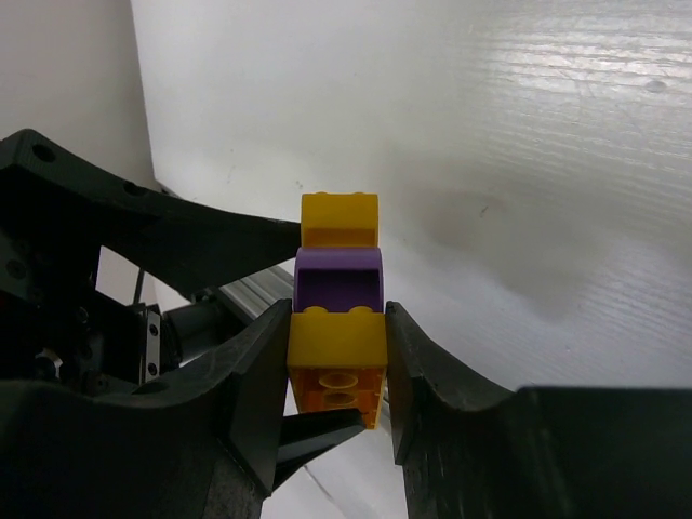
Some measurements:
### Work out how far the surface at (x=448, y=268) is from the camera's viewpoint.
Approximately 23.2 cm.

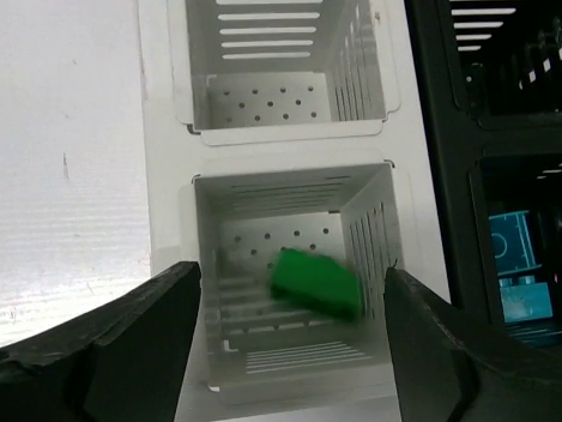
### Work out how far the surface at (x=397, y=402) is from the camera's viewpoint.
Approximately 28.7 cm.

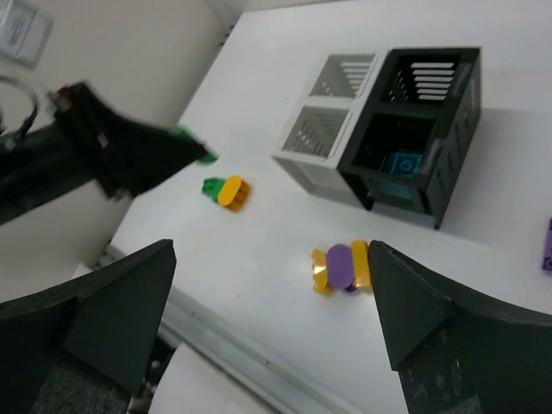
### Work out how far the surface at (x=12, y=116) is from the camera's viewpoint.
Approximately 63.5 cm.

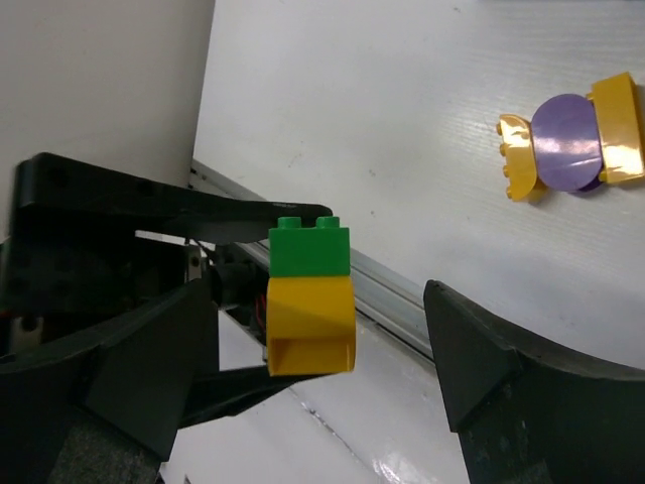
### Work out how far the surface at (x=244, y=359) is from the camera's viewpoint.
Approximately 59.0 cm.

